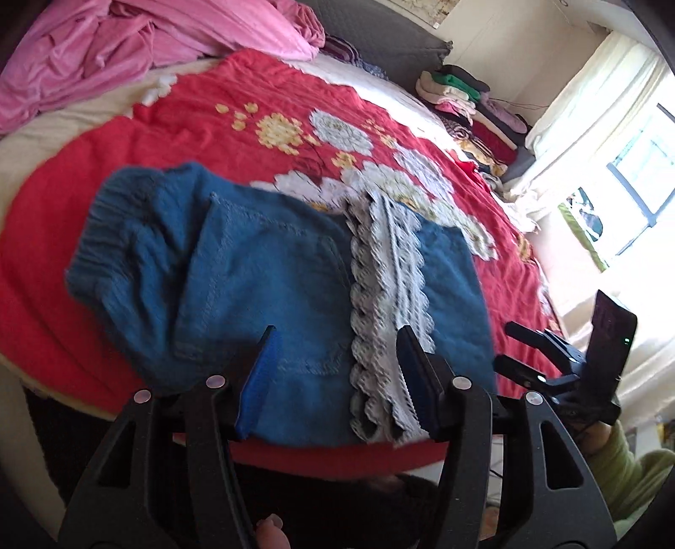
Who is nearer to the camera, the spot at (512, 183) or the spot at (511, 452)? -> the spot at (511, 452)
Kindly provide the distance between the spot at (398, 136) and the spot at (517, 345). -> 48.0 centimeters
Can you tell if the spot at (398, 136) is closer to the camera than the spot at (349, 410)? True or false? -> false
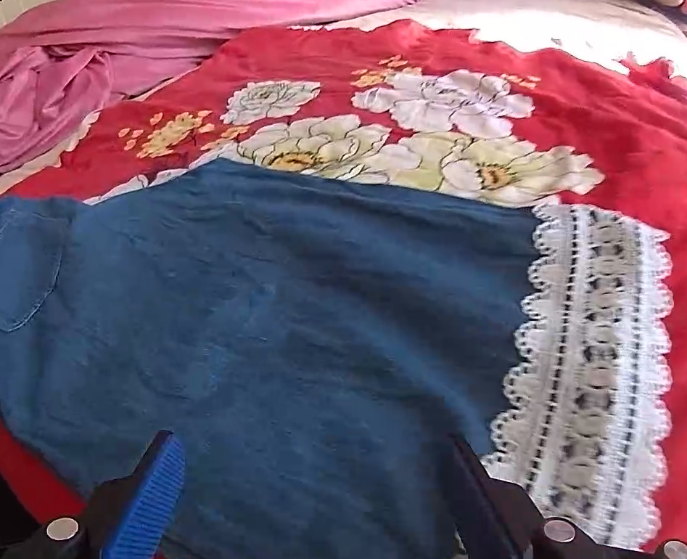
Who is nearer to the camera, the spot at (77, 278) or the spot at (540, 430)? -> the spot at (540, 430)
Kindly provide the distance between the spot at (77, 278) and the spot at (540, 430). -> 28.3 centimeters
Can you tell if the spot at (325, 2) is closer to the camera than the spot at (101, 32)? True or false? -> false
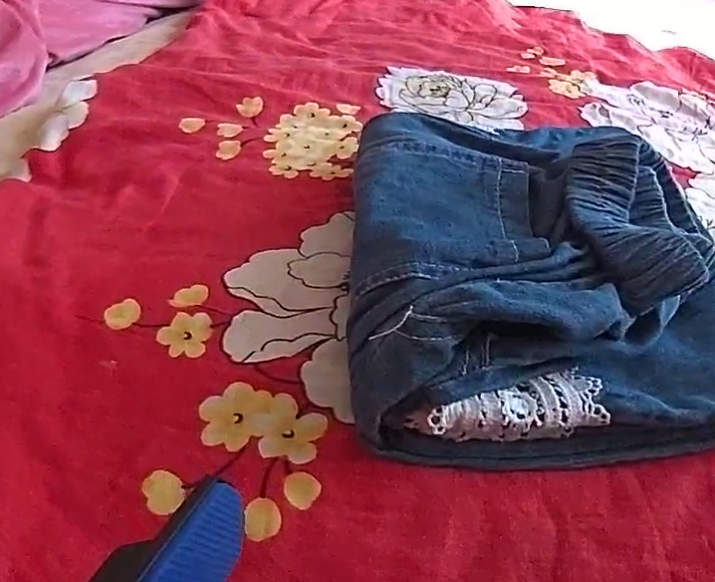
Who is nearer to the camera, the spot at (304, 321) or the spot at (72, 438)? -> the spot at (72, 438)
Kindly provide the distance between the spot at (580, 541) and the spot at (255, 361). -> 14.0 centimeters
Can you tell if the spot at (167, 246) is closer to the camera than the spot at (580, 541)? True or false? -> false
